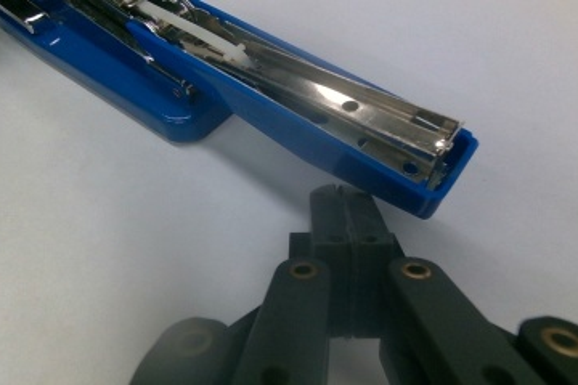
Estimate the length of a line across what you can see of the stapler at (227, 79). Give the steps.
Actual size ≈ 4.3 cm
Edge pixels: (201, 137), (252, 27)
Size in pixels = √((252 − 201)² + (137 − 27)²) = 121 px
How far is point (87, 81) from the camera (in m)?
0.137
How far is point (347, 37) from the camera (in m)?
0.163
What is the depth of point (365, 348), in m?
0.089
